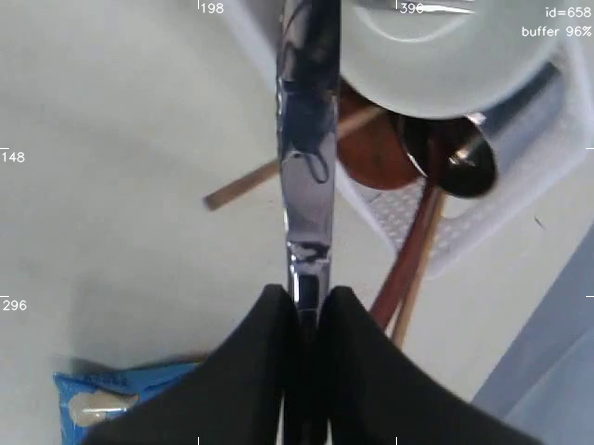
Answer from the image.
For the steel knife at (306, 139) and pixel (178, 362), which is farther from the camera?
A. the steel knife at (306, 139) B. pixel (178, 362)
B
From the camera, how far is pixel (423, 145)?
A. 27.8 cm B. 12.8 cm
A
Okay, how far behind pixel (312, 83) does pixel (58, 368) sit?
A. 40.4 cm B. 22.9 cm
B
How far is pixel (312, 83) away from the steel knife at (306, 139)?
1.1 cm
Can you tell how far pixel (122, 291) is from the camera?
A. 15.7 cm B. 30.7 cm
B
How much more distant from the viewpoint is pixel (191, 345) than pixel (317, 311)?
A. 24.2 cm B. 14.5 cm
A
